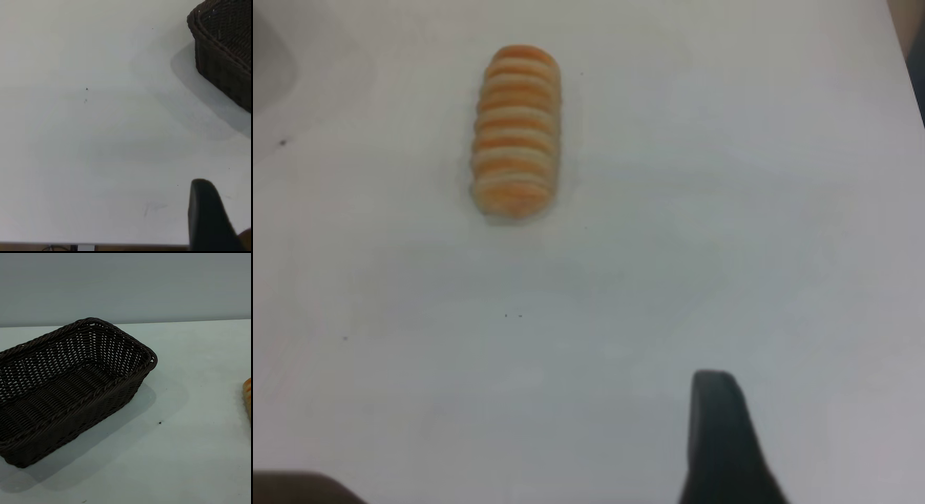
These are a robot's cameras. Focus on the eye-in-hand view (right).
Operator: What's the grasp width for the bread seen at column 515, row 133 (inches)? Tell me briefly.
Robot: 2.6 in wide.
